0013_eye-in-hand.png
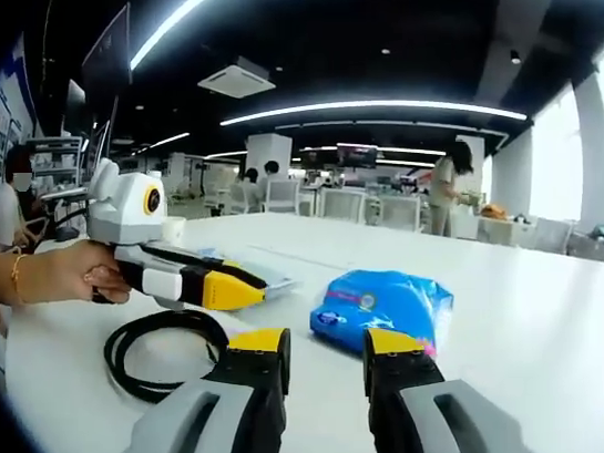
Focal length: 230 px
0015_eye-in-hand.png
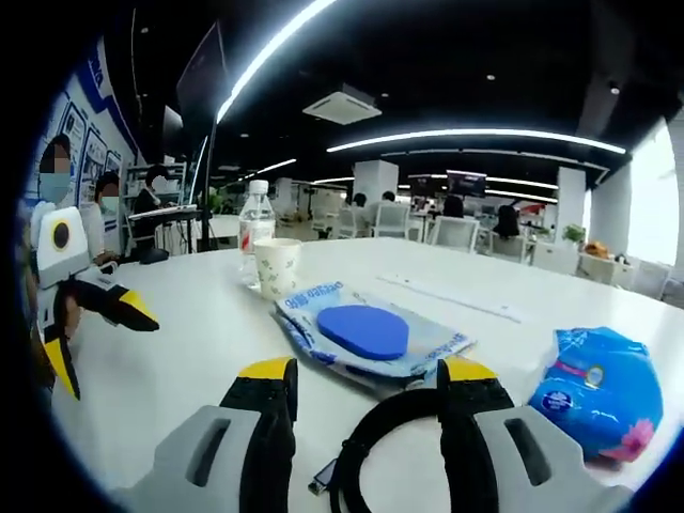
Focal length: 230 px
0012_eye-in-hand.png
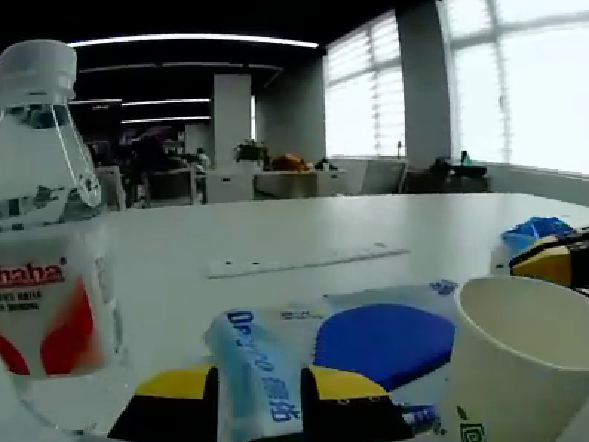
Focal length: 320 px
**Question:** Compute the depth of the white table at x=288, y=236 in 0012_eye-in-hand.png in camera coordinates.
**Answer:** About 533 mm from the camera.

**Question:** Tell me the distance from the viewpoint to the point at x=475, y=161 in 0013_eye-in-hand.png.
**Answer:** About 4391 mm from the camera.

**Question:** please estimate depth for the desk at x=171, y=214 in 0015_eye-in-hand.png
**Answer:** The desk at x=171, y=214 in 0015_eye-in-hand.png sits about 551 mm away.

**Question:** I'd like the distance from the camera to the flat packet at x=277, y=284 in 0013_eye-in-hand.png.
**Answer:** 317 mm, roughly.

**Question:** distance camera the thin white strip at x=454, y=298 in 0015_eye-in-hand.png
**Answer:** Around 371 mm.

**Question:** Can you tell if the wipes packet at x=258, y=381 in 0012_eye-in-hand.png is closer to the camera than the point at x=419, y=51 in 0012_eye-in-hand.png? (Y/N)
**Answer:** Y

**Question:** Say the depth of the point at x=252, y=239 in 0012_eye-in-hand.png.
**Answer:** The point at x=252, y=239 in 0012_eye-in-hand.png sits about 514 mm away.

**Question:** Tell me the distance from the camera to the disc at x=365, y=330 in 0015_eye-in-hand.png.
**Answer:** That's 225 mm.

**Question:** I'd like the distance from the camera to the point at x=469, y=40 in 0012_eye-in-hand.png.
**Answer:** About 2224 mm from the camera.

